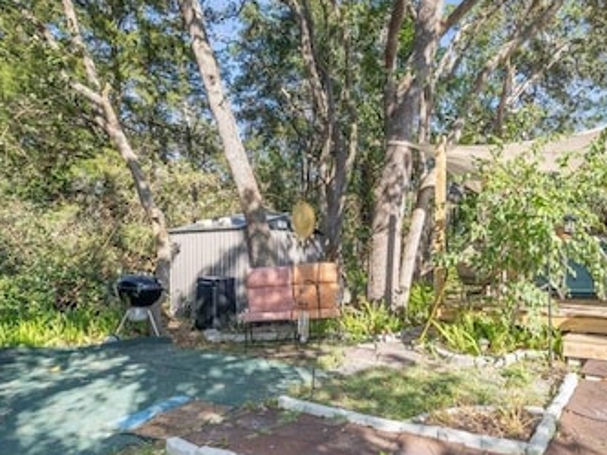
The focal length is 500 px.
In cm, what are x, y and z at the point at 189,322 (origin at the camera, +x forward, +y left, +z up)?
(839, 179, -158)

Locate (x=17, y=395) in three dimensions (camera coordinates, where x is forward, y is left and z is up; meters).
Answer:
(4.59, 2.40, -1.46)

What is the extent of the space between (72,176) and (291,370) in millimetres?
9603

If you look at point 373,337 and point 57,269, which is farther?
point 57,269

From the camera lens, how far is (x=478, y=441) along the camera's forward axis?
2.97 m

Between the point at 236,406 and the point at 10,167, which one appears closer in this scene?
the point at 236,406

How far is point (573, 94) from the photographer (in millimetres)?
13193

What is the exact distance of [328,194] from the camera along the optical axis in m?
11.5

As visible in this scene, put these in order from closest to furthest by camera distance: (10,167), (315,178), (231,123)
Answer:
(231,123) < (10,167) < (315,178)

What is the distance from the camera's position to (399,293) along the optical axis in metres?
6.77

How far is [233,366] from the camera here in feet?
17.3

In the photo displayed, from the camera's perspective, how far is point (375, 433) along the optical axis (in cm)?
331

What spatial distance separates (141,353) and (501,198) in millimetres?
4349

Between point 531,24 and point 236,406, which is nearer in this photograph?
point 236,406

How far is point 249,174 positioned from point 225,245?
226 centimetres

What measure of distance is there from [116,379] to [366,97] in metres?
9.04

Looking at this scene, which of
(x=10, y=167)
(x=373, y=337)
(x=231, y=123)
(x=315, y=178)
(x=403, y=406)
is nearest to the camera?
(x=403, y=406)

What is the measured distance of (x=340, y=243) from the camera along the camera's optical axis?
1196 cm

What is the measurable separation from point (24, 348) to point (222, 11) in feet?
26.2

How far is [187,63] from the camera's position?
45.8 ft

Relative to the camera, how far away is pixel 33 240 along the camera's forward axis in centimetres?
797

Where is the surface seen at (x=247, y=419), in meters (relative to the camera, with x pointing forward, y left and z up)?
(3.75, 0.39, -1.44)

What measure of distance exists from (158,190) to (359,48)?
223 inches
